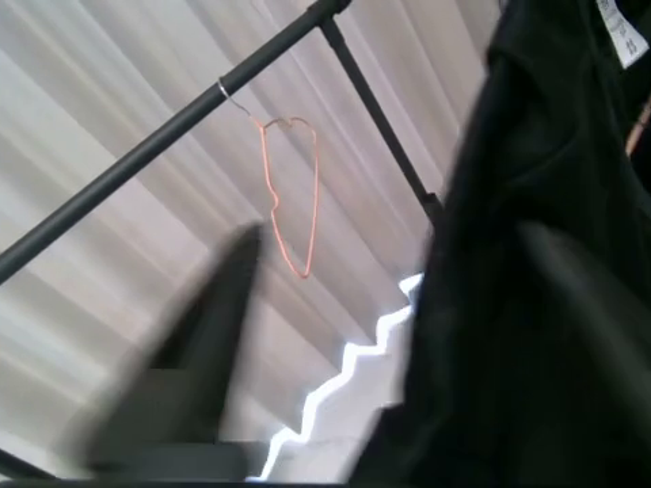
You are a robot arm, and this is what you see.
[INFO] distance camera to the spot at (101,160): 107 centimeters
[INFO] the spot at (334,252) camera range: 156 centimeters
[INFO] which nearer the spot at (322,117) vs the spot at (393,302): the spot at (322,117)
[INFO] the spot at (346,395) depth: 152 centimeters
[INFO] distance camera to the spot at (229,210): 132 centimeters
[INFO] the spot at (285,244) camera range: 144 centimeters
